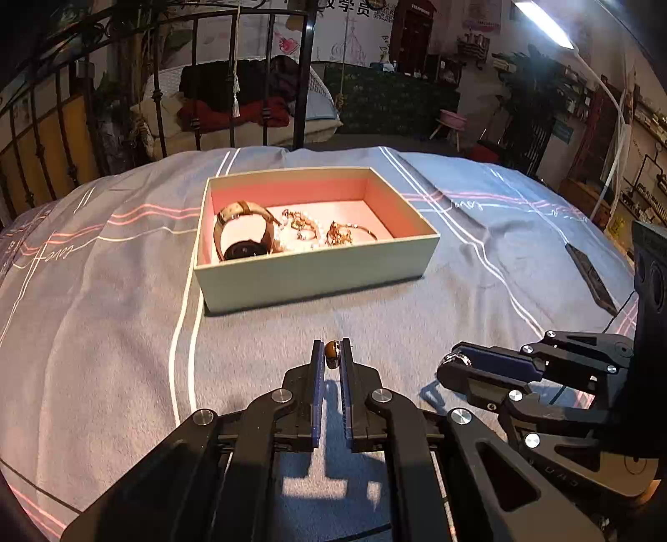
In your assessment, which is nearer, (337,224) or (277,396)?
(277,396)

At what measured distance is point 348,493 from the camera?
102mm

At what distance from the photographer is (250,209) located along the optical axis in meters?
0.189

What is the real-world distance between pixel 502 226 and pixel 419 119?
9.110ft

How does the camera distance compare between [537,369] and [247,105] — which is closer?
[537,369]

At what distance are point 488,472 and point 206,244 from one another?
0.233m

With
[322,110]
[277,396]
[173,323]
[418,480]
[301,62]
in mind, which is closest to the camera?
[418,480]

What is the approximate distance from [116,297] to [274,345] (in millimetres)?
155

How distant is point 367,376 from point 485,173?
0.609 metres

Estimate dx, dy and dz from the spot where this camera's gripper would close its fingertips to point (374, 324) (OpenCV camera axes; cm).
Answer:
(3.1, -0.2, 5.9)

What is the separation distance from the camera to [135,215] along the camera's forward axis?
239 millimetres

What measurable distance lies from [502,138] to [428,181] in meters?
2.684

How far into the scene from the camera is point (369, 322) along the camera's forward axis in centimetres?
19.0

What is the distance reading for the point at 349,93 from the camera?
1.885 metres

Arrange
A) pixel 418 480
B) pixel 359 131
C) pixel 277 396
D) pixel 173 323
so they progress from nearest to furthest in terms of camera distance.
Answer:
pixel 418 480 < pixel 277 396 < pixel 173 323 < pixel 359 131

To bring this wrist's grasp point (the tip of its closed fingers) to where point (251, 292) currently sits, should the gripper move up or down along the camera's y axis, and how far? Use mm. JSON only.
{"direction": "up", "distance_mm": 27}

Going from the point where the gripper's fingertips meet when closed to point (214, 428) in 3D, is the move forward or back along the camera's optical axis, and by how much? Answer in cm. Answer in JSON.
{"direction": "back", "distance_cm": 6.9}

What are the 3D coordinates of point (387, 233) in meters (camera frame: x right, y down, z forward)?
(0.061, -0.054, 0.282)

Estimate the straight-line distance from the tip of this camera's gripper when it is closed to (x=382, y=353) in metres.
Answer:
0.055

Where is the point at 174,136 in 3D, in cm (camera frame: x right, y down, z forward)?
(-80.3, -73.5, 96.2)

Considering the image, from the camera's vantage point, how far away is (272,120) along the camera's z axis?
1.095 meters

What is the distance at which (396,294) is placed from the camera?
0.707 ft

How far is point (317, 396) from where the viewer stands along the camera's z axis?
81 millimetres

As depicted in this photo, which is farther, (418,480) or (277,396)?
(277,396)

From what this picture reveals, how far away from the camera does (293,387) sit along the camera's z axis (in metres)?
0.087

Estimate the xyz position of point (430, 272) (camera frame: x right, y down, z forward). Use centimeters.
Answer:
(9.7, -0.8, 24.1)

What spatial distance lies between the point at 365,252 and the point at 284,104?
1.388 m
